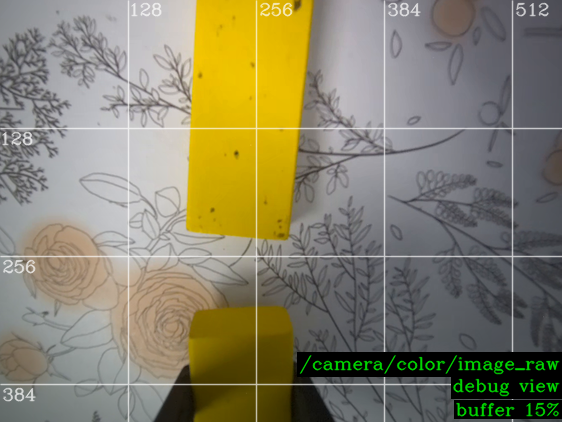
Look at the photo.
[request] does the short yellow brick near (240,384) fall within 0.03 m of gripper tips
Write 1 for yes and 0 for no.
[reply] 1
